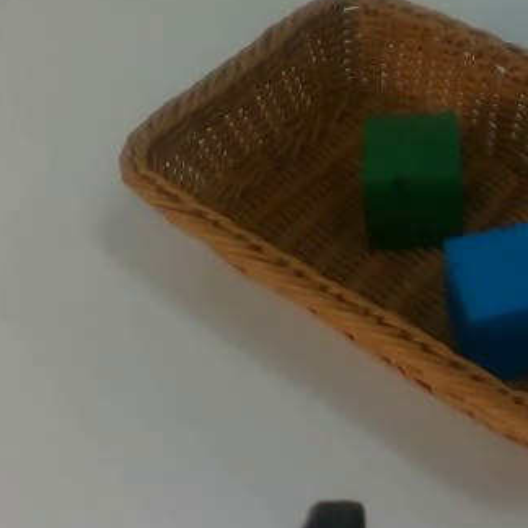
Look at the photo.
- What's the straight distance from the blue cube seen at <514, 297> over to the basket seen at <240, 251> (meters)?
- 0.126 m.
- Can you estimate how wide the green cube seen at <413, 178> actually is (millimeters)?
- 48 mm.
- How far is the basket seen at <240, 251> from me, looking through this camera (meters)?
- 0.455 m.
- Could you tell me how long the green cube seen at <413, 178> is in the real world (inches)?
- 2.7 in.
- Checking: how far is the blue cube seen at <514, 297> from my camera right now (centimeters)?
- 42.9 cm.
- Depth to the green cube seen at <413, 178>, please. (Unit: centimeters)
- 48.1 cm.
